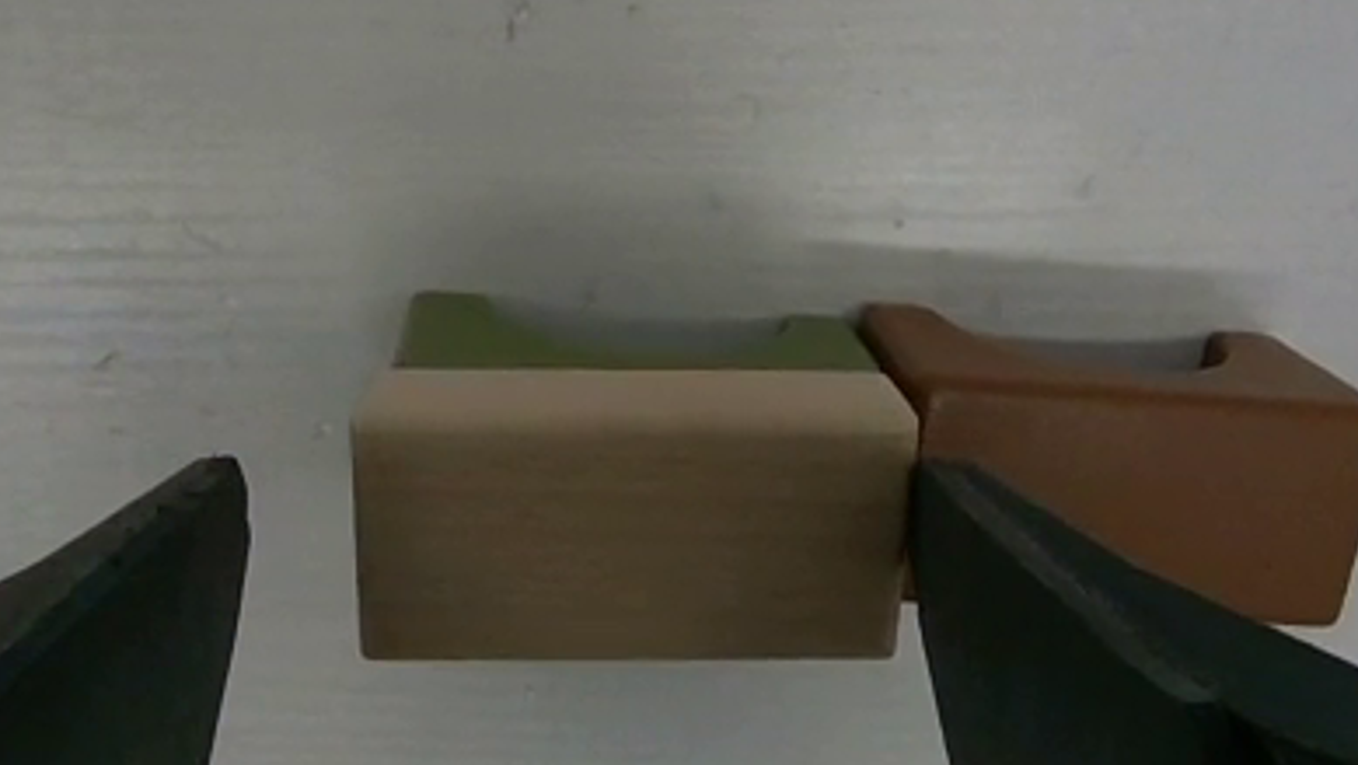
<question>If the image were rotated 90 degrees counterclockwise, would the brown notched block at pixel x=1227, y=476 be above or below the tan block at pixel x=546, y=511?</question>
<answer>above</answer>
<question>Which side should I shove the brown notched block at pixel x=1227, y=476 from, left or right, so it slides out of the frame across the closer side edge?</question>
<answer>left</answer>
